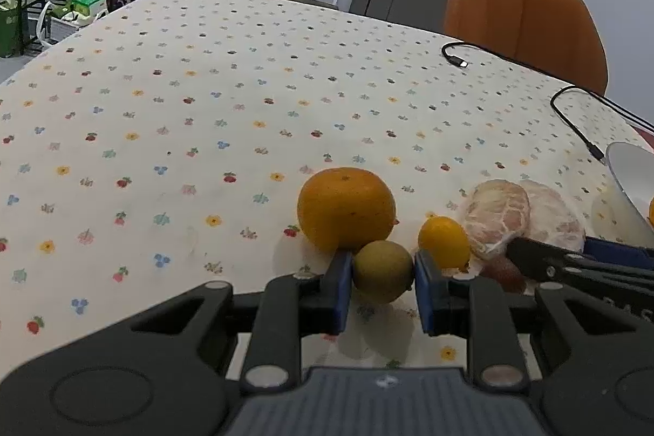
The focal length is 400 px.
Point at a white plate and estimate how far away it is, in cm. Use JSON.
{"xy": [639, 172], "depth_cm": 34.0}
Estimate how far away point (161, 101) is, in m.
0.231
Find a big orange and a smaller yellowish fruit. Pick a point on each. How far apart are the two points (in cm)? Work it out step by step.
Big orange: at (346, 209), depth ≈ 16.6 cm
Smaller yellowish fruit: at (442, 238), depth ≈ 18.9 cm
Difference in the image plane ≈ 4.7 cm
Depth difference = 18.9 − 16.6 = 2.3 cm
Distance = √(difference in the image plane² + depth difference²) = √(4.7² + 2.3²) = 5.2 cm
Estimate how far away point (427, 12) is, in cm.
168.8
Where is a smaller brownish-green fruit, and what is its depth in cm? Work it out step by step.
Pixel: (382, 265)
Opposite edges: (359, 290), (406, 250)
Size in pixels = √((406 − 359)² + (290 − 250)²) = 62 px
Actual size ≈ 2.3 cm
Depth = focal length × actual size / size in pixels = 400 × 2.3 / 62 = 14.8 cm
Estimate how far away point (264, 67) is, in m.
0.311
